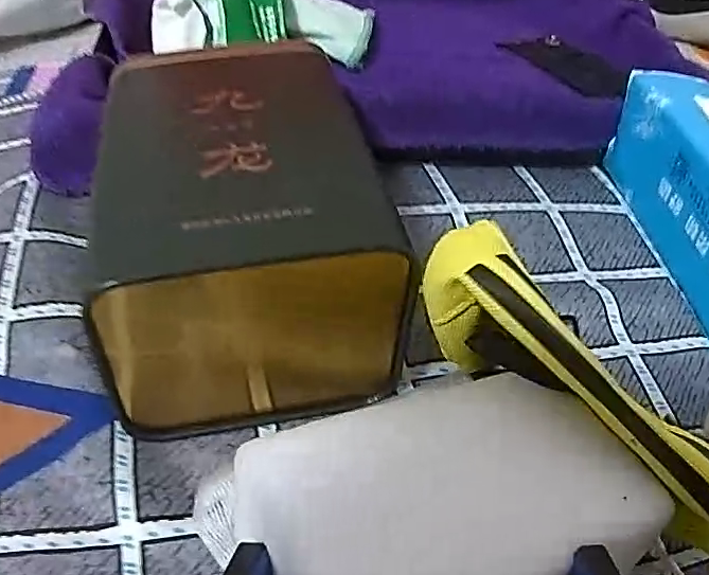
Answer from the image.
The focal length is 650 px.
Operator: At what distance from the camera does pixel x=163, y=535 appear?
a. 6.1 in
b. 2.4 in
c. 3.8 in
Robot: a. 6.1 in
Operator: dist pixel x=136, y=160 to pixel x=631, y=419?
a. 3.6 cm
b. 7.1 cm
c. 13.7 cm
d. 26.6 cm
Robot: c. 13.7 cm
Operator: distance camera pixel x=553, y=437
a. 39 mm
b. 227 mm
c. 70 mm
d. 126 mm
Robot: d. 126 mm
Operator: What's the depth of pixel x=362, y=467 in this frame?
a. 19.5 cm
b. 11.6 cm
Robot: b. 11.6 cm
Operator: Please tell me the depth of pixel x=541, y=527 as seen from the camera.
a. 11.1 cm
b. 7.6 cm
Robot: a. 11.1 cm
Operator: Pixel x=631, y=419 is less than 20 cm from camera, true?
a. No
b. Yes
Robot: b. Yes
